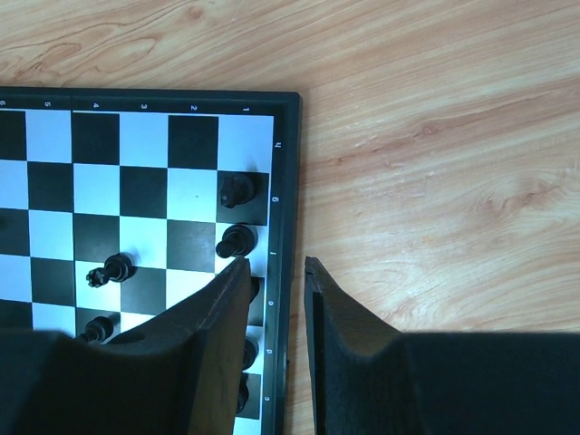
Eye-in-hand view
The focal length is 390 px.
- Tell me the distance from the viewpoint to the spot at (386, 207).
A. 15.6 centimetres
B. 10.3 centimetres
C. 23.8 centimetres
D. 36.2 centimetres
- C
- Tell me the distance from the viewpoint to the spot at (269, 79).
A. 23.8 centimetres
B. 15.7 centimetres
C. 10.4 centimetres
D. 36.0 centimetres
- A
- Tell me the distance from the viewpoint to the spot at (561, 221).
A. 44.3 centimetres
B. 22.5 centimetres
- B
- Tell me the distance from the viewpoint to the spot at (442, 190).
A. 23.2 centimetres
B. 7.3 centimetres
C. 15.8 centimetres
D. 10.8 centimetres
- A
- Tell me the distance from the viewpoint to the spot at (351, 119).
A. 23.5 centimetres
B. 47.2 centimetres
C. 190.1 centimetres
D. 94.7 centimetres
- A
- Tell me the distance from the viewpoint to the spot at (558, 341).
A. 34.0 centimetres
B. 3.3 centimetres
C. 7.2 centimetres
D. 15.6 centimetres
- B
